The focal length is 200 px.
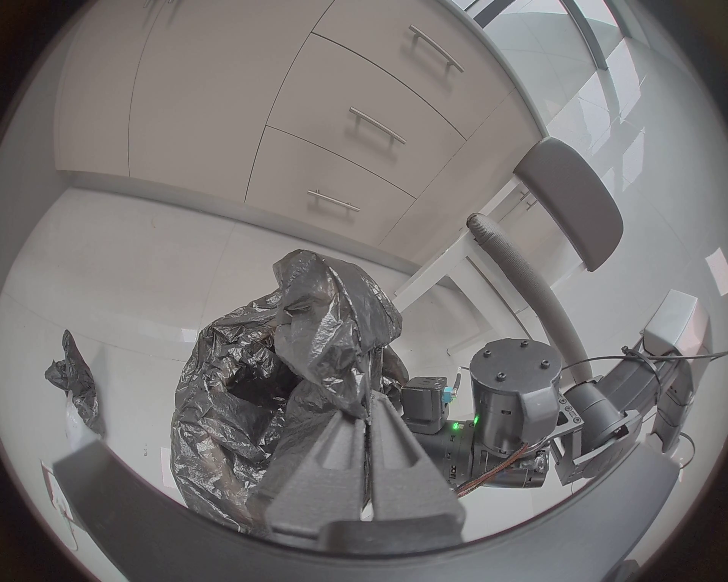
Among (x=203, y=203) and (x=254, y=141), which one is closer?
(x=254, y=141)

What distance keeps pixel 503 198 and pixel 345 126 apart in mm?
462

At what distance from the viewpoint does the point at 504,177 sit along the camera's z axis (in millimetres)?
510

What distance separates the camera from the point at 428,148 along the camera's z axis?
0.429m

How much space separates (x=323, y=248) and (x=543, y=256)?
3.626 feet

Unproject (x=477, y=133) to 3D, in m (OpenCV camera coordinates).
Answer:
(0.307, -0.428, 0.392)

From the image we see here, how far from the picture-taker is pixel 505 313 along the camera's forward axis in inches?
10.23

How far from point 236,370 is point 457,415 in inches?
29.11

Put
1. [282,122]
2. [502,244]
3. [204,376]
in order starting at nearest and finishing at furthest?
[204,376] < [502,244] < [282,122]

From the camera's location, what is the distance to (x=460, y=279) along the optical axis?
28.2cm

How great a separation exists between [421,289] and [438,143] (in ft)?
1.339

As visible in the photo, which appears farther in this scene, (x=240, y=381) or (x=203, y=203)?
(x=203, y=203)

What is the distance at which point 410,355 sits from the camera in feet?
2.132

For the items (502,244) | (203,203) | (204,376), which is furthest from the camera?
(203,203)

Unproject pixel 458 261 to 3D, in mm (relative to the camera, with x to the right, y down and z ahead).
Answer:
(139, -45, 273)

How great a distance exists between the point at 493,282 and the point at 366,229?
1.518 ft

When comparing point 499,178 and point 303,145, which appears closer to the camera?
point 303,145

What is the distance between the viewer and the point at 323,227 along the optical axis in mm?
599

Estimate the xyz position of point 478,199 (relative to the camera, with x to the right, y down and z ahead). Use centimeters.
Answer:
(39.5, -32.0, 58.0)

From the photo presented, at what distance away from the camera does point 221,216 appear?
53.7 centimetres

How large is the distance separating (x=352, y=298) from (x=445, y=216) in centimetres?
67.7

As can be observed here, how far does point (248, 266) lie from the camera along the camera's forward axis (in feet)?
1.656

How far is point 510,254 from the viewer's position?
0.695 ft
